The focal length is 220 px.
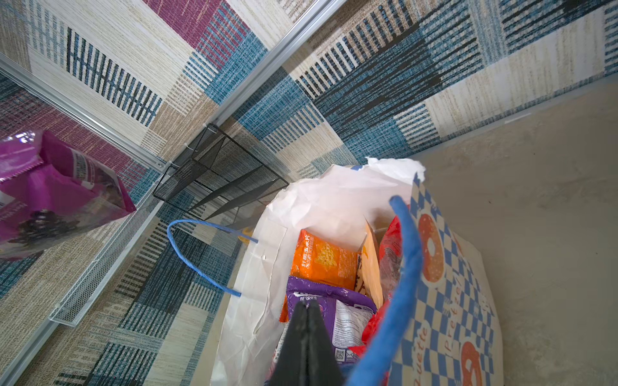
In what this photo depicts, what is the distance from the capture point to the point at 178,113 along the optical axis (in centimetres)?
64.5

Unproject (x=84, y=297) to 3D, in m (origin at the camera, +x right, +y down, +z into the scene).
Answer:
(-0.577, 0.259, 0.565)

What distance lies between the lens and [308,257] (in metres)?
0.344

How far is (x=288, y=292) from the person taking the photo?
0.319 m

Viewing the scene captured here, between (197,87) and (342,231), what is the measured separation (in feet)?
1.675

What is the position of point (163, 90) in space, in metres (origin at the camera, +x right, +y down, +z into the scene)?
(-0.387, -0.257, 0.590)

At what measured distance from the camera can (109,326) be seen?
2.102ft

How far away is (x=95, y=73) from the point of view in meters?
0.585

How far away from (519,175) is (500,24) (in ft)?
0.797

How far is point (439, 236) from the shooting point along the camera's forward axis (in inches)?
7.01

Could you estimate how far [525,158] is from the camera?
38.2 centimetres

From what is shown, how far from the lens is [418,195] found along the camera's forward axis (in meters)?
0.171

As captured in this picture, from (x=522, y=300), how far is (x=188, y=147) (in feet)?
2.675

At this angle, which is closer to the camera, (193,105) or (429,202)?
(429,202)

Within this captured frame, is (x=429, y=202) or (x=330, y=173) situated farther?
(x=330, y=173)

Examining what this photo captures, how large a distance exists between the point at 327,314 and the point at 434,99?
0.466 m

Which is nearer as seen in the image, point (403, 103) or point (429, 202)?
point (429, 202)
